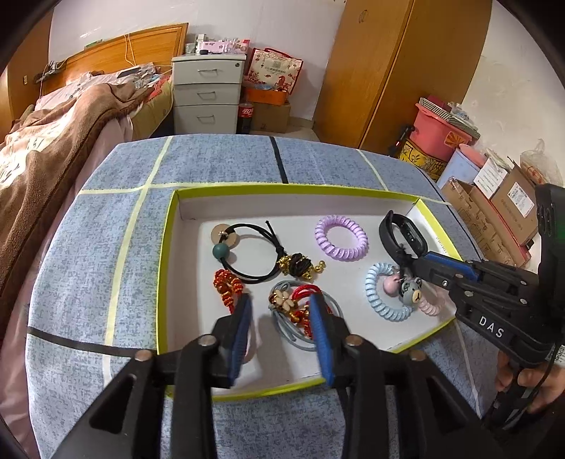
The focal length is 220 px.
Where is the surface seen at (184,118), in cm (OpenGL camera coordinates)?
(-54.8, 71.9, -101.6)

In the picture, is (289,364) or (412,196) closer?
(289,364)

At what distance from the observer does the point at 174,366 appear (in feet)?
0.216

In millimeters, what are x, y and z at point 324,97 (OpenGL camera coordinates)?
(331, 1060, -1304)

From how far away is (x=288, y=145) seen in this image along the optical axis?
297 millimetres

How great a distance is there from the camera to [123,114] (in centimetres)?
53.8

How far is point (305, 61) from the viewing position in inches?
46.25

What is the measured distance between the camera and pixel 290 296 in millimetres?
147

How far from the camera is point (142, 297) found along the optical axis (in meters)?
0.130

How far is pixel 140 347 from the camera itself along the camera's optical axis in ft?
0.353

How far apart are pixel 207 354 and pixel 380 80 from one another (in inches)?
43.76

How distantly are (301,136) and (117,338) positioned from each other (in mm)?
1645

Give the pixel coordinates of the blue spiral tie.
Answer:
(380,293)

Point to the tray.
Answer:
(166, 268)

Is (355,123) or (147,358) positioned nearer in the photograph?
(147,358)

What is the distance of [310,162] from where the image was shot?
27.7 centimetres

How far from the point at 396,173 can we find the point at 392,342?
0.964ft

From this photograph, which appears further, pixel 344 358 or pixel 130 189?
pixel 130 189

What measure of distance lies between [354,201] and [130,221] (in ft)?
0.725
